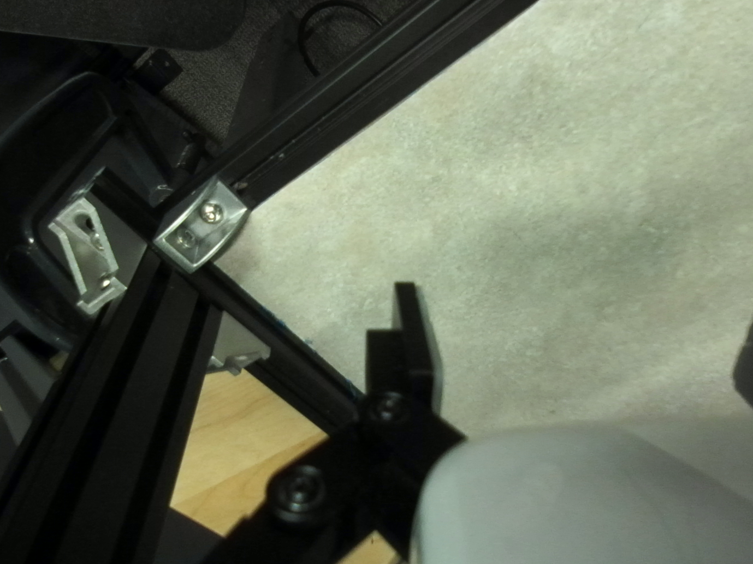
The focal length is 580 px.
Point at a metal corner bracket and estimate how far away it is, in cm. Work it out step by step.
Position in the image: (200, 224)
Opposite edges: (170, 258), (233, 192)
Span in the image = sqrt((233 - 170)^2 + (258 - 192)^2) = 91 px
Real span: about 3.5 cm
Distance = focal length * real span / span in the image = 580 * 3.5 / 91 = 22.3 cm
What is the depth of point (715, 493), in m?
0.070
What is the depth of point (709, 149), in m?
0.217
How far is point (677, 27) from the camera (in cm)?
19.1
